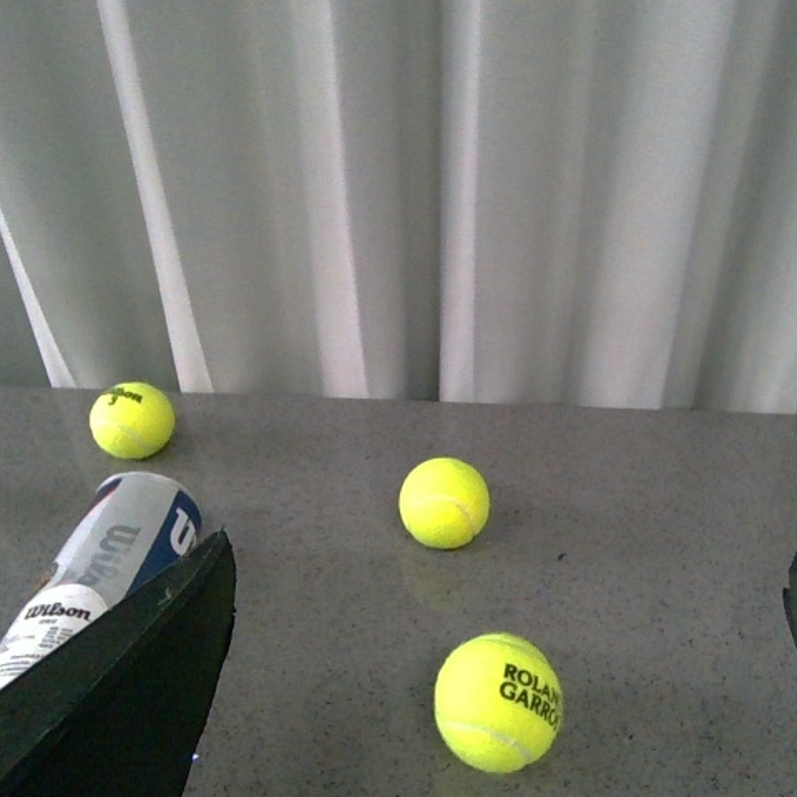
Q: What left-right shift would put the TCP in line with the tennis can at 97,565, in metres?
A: left by 0.215
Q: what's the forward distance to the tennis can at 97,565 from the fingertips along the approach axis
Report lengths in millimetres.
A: 213
